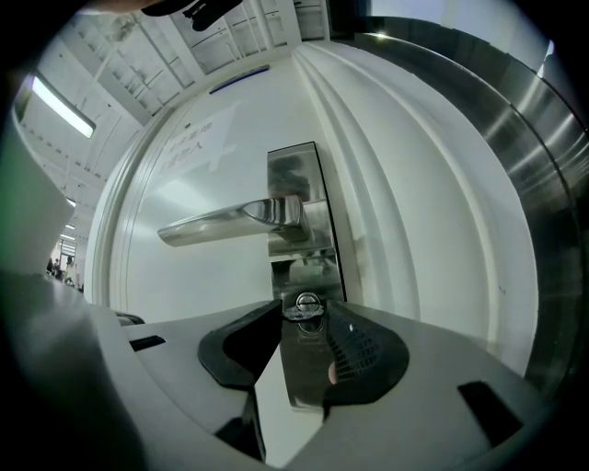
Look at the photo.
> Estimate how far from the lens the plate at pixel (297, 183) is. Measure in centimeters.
About 15 centimeters.
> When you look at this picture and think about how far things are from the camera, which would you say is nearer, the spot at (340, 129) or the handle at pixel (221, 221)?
It looks like the handle at pixel (221, 221) is nearer.
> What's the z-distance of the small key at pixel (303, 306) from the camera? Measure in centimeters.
Close to 11 centimeters.
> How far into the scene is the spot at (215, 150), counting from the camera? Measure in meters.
Looks like 0.22 meters.
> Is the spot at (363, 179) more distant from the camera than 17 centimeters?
no
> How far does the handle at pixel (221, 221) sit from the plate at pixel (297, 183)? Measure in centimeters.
Straight line: 9 centimeters.
